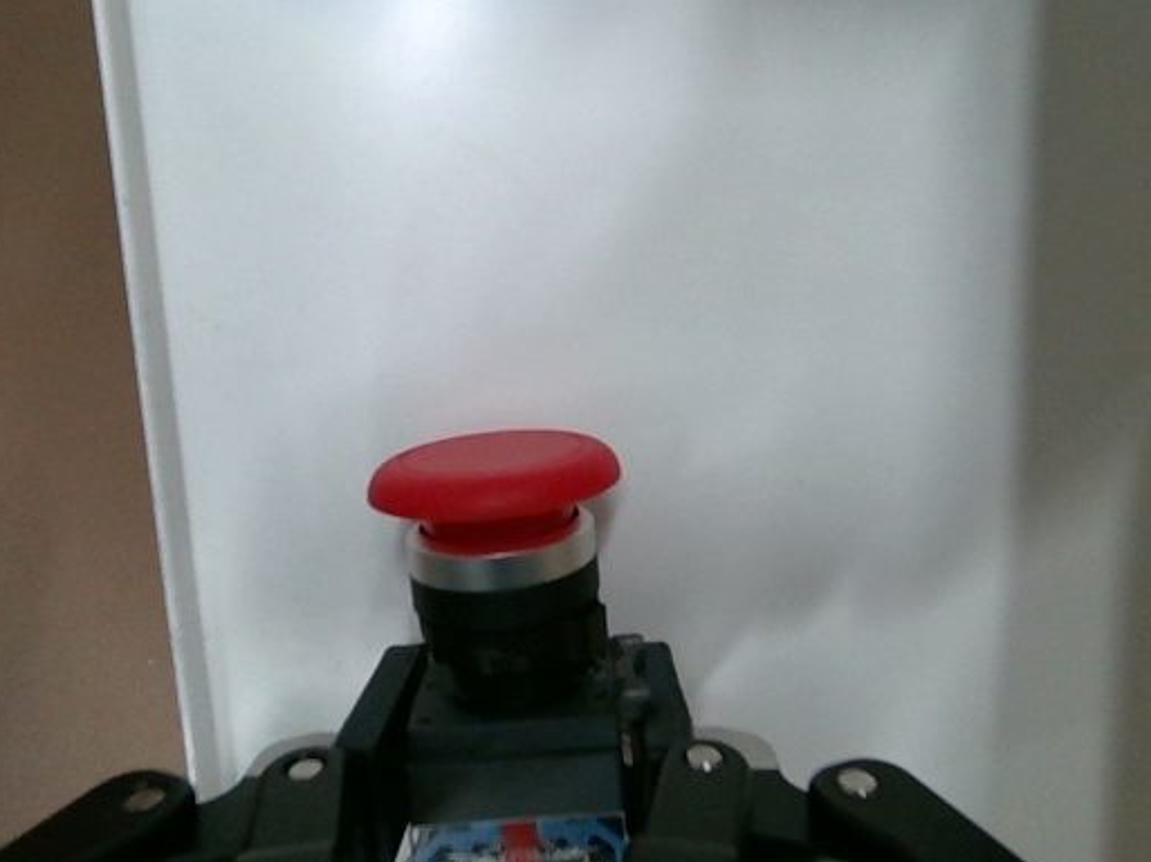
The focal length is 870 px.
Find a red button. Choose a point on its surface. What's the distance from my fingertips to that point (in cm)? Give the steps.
Where the fingertips would meet: at (526, 692), depth: about 16.4 cm
Red button: at (485, 490), depth: about 13.6 cm
Forward = object depth - fingertip depth = 13.6 - 16.4 = -2.8 cm
Right of the fingertips: about -0.5 cm
Down from the fingertips: about -4.2 cm
Total distance = sqrt(forward^2 + right^2 + down^2) = sqrt((-2.8)^2 + (-0.5)^2 + (-4.2)^2) = 5.1 cm
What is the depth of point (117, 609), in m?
0.32
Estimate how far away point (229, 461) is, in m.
0.20
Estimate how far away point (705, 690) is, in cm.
21.0
